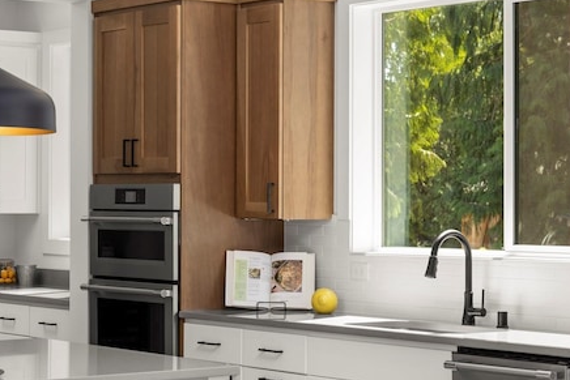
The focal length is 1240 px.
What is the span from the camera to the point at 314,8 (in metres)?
5.94

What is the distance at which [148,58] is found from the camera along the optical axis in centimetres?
601

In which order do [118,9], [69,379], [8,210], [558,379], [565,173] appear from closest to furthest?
[69,379], [558,379], [565,173], [118,9], [8,210]

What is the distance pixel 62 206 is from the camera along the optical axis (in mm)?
7761

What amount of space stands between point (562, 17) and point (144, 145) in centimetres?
207

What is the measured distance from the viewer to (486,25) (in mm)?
5580

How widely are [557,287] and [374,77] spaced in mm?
1516

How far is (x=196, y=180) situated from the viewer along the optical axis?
5910mm

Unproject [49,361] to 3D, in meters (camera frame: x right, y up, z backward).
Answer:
(-0.74, -0.53, -3.85)

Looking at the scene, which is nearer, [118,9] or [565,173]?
[565,173]

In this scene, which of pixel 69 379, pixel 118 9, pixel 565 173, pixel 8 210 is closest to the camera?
pixel 69 379

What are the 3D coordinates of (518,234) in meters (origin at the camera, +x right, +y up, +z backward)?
(1.02, -0.19, -5.43)

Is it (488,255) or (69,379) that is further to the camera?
(488,255)

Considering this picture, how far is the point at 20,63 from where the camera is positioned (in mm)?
7631

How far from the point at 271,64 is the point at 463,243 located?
127cm

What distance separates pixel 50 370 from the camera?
3623mm

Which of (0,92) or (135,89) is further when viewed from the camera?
(135,89)

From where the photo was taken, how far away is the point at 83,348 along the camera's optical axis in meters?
4.23

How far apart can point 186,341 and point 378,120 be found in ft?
4.64

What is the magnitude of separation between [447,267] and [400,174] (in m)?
0.65

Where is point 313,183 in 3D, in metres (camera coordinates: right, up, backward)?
(0.13, 0.03, -5.94)

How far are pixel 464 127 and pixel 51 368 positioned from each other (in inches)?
105

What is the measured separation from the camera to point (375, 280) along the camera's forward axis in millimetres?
5855
